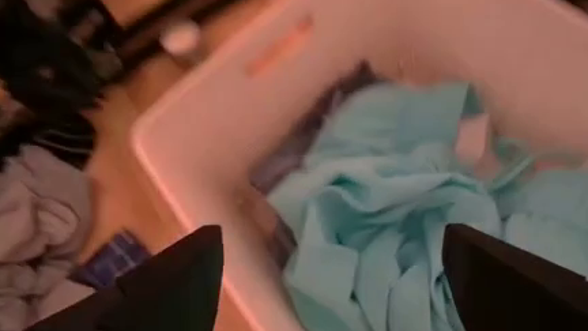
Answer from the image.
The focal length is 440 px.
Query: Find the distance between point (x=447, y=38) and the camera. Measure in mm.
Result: 431 millimetres.
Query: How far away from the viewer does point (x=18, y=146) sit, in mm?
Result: 625 millimetres.
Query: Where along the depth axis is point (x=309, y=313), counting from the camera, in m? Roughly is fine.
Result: 0.33 metres.
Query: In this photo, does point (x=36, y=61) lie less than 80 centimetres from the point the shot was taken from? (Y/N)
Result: Y.
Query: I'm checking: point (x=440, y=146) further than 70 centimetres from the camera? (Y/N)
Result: N.
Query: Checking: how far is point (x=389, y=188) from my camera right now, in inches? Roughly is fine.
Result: 13 inches.
